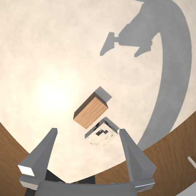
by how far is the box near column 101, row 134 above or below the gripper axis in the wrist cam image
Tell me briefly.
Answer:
Around 14.7 cm down, I think.
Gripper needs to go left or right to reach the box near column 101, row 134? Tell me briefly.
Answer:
Right, I think.
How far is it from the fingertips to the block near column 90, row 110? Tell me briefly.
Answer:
That's about 18.1 cm.
